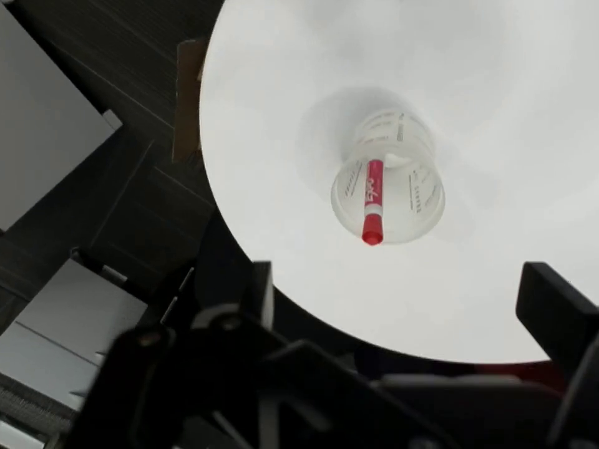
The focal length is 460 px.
For the log: distance between the surface at column 465, row 229 and the cup at pixel column 419, row 188? A rough figure will do. Tell me briefly. Answer: ~12 centimetres
For the log: distance between the surface at column 291, row 327 and the surface at column 306, row 189? A rough figure will do. Tell me briefly. Answer: ~61 centimetres
For the log: distance between the surface at column 352, row 90 and the surface at column 40, row 19? A rough figure will do. Tell me briefly. Answer: ~107 centimetres
For the log: distance between the surface at column 228, row 52 and the surface at column 127, row 244? A rough figure will do. Tell me briefly. Answer: ~133 centimetres
